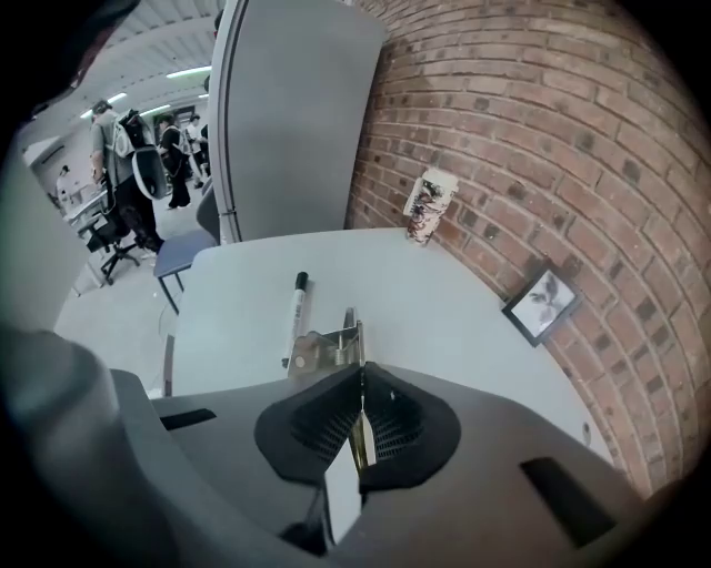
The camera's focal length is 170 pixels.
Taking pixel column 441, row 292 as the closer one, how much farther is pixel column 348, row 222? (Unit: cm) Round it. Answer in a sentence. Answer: Relative to the camera, pixel column 348, row 222 is deeper than pixel column 441, row 292 by 59 cm.
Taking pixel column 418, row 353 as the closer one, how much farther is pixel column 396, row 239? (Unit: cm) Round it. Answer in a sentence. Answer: Relative to the camera, pixel column 396, row 239 is deeper than pixel column 418, row 353 by 21 cm.
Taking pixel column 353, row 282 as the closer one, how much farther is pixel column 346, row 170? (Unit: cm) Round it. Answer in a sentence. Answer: Relative to the camera, pixel column 346, row 170 is deeper than pixel column 353, row 282 by 34 cm.
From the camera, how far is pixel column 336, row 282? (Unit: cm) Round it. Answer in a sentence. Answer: The camera sees pixel column 336, row 282 at a depth of 27 cm.
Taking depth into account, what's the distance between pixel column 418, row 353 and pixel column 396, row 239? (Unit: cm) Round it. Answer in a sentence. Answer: Measured point to point, pixel column 418, row 353 and pixel column 396, row 239 are 30 cm apart.
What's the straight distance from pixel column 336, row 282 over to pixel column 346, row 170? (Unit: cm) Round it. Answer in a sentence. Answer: The 3D distance between pixel column 336, row 282 and pixel column 346, row 170 comes to 58 cm.
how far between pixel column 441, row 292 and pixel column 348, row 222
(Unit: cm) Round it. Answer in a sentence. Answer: The direct distance between pixel column 441, row 292 and pixel column 348, row 222 works out to 72 cm.
